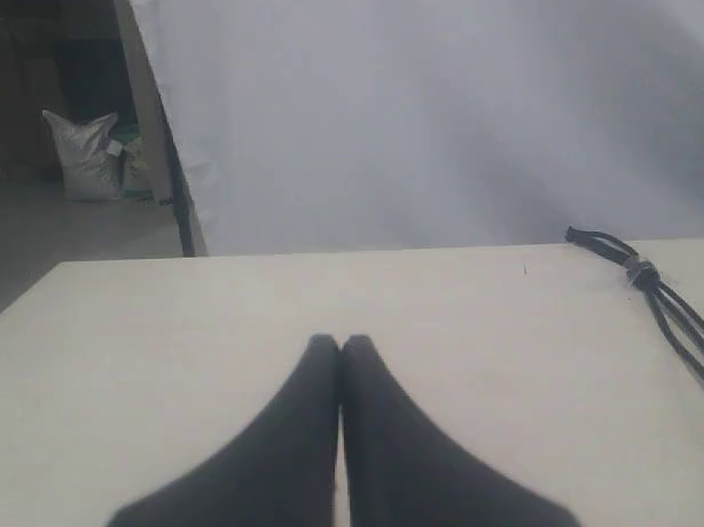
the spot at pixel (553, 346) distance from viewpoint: 52.4 centimetres
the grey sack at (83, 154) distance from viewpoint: 273.9 centimetres
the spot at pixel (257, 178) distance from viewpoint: 99.9 centimetres
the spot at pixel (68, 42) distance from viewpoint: 290.2 centimetres
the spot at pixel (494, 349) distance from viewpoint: 52.2 centimetres
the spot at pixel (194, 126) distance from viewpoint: 95.3 centimetres
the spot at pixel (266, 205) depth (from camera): 102.4 centimetres
